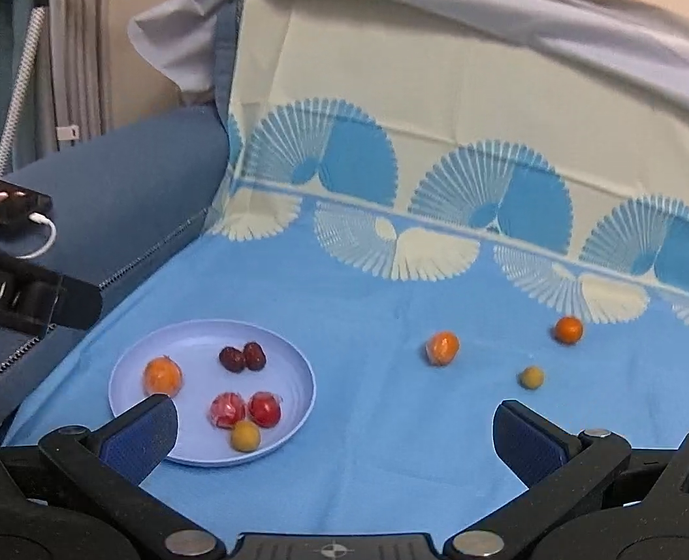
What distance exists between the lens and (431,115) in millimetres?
760

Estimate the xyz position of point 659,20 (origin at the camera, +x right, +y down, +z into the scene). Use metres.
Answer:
(0.568, -0.468, 0.652)

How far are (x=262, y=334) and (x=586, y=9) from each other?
73.6 cm

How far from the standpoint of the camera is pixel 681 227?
70.4cm

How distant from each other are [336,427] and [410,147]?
0.50m

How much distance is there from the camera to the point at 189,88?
0.86 m

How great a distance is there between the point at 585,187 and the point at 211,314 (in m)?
0.62

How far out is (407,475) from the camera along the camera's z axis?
407mm

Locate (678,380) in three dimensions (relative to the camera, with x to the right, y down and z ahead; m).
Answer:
(0.447, 0.132, 0.531)

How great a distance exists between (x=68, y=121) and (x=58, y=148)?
0.08m

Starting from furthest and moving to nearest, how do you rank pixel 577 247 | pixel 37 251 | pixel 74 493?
pixel 577 247
pixel 37 251
pixel 74 493

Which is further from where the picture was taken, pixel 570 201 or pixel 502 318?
pixel 570 201

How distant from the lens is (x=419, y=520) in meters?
0.36

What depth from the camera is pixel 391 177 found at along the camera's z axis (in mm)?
801

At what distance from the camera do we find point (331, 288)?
0.67 m

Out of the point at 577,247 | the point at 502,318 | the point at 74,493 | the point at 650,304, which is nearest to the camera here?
the point at 74,493

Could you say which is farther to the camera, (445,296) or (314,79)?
(314,79)

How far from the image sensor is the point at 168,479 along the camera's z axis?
0.37m

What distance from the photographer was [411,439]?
0.45 m

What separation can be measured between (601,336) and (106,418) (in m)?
0.62

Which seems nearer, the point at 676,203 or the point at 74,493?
the point at 74,493

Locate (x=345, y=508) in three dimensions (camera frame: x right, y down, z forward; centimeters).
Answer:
(0.1, 18.7, 37.1)

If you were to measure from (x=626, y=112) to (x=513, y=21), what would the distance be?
23.9cm
